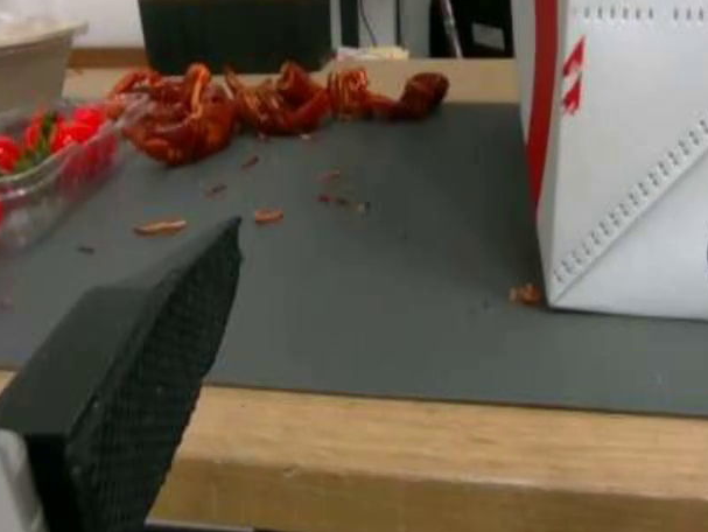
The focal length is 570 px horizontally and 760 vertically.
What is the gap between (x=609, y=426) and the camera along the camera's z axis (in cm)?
17.2

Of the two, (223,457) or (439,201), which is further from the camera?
(439,201)

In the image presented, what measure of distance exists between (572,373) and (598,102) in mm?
78

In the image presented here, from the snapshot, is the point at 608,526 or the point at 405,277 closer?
the point at 608,526

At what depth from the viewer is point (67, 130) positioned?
16.94 inches

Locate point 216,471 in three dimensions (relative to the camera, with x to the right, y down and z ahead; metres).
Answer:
(-0.041, 0.046, 0.181)

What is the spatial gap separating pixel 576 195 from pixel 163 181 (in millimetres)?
307

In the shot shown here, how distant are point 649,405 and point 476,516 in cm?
6.5

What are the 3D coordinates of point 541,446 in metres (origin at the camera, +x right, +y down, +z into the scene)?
(0.058, 0.041, 0.169)

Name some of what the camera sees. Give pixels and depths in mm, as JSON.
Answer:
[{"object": "scraps", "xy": [260, 100], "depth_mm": 497}]

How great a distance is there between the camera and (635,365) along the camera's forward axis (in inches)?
7.60

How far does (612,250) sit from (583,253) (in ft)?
0.037

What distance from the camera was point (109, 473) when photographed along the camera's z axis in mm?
79

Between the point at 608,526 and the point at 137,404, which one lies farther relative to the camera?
the point at 608,526

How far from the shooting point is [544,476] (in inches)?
6.31

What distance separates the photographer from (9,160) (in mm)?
413

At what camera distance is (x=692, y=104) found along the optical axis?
192 millimetres

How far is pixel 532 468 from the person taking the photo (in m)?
0.163
